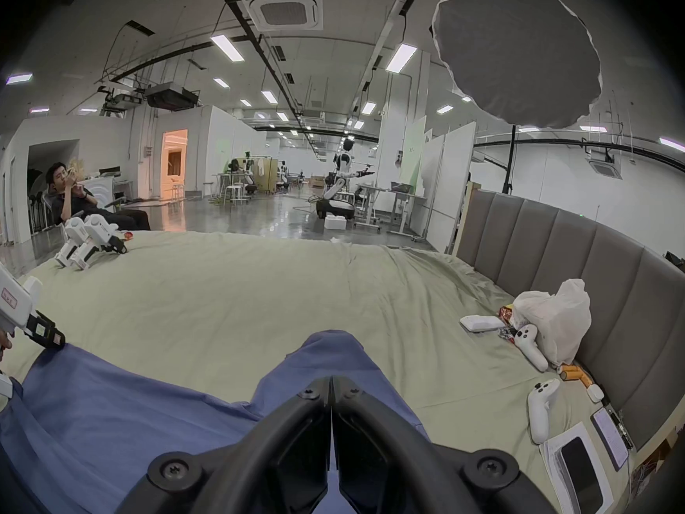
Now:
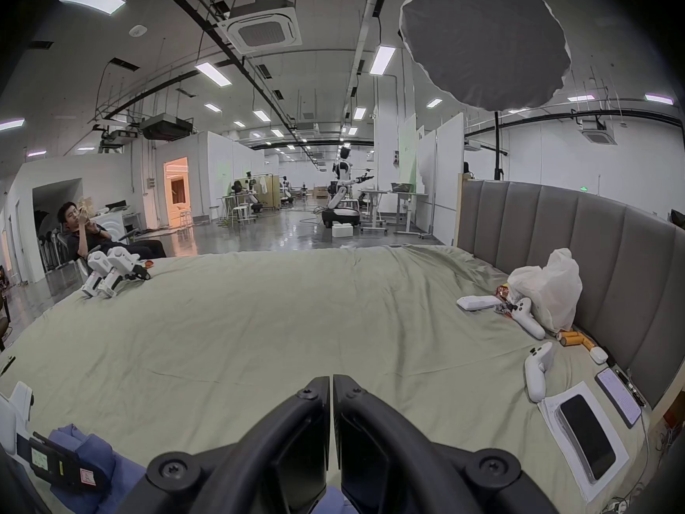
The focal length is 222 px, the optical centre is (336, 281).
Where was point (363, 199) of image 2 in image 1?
[360, 193]
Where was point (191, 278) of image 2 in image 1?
[169, 257]
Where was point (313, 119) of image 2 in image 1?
[320, 108]
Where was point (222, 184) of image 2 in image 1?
[219, 161]
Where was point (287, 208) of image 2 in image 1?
[282, 193]
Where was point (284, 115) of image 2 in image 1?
[292, 100]
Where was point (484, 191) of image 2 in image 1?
[494, 204]
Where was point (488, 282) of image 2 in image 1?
[490, 300]
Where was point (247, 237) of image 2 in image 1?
[237, 218]
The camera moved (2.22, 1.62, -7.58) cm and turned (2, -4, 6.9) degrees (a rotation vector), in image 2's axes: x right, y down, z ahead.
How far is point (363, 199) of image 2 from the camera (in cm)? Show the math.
Same point in image 1: (360, 193)
Lens distortion: small
With the camera's turn undone = (360, 193) rotated by (-2, 4, -6.9) degrees = (365, 198)
Parallax in x = 365 − 363 = 2 px, too small to triangulate
Depth by eye ≈ 443.3 cm
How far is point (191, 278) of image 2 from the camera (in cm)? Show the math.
Same point in image 1: (169, 257)
Lens distortion: too large to triangulate
Depth by eye ≈ 71.4 cm
